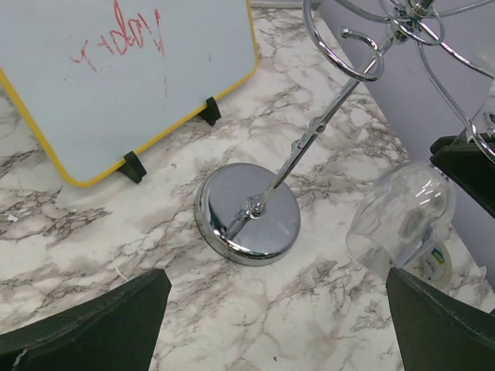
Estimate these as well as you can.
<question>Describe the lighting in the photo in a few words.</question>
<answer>Bright, fairly even indoor lighting.</answer>
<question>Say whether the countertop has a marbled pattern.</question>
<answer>Yes, the countertop has a marbled pattern.</answer>
<question>What's the spacing between the jaw tips and the spot located at (401,219) in cm?</question>
<answer>about 16.3 cm</answer>
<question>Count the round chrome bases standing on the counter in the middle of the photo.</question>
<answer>There is one round chrome base.</answer>
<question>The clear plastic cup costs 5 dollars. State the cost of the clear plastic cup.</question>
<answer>The clear plastic cup costs 5 dollars.</answer>
